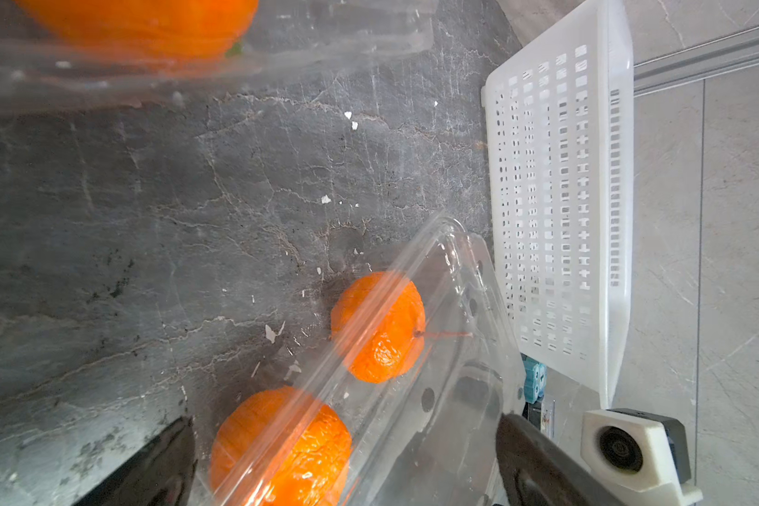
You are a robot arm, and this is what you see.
### I want to know the distance between the gripper fingertips and the white perforated basket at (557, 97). Use inches.
11.7 inches.

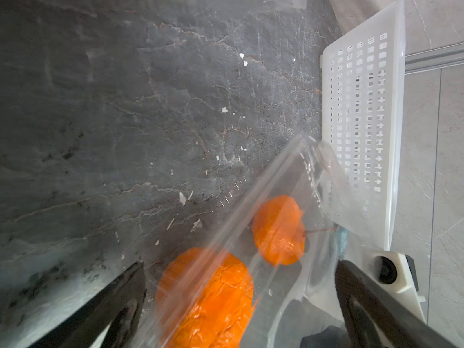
### I want to know the distance between the gripper fingertips and the white perforated basket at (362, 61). Use inches.
11.8 inches.

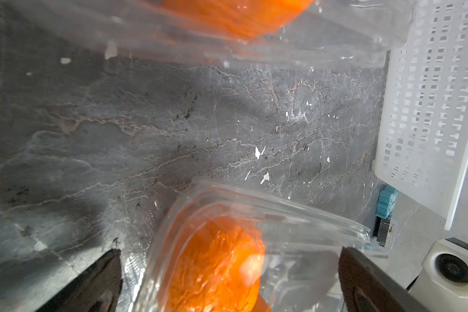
### I want to know the distance between the gripper fingertips and the white perforated basket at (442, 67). Use inches.
13.0 inches.

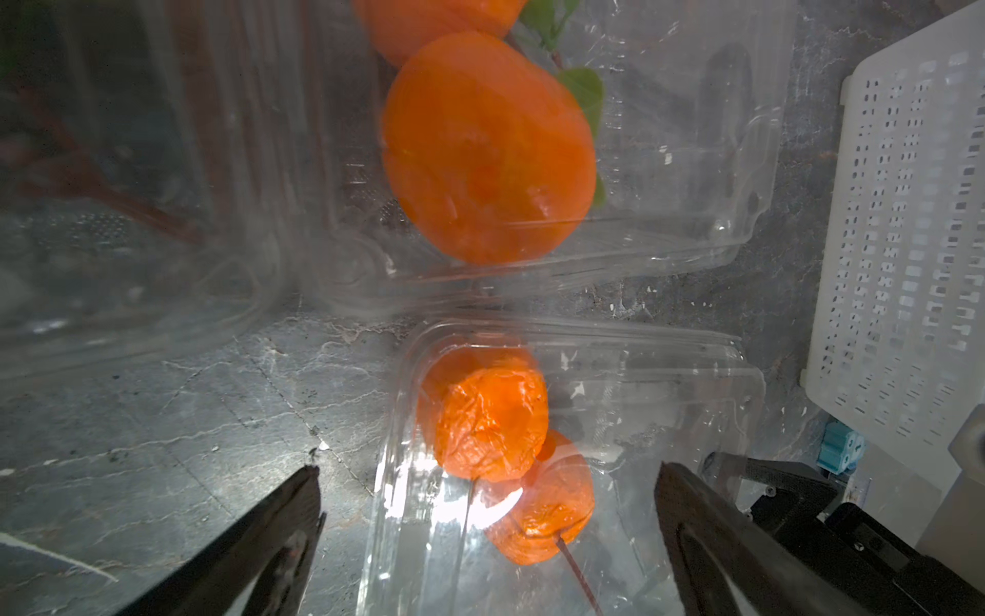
### I want to know the distance between the gripper fingertips and the white perforated basket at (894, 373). Use inches.
13.7 inches.

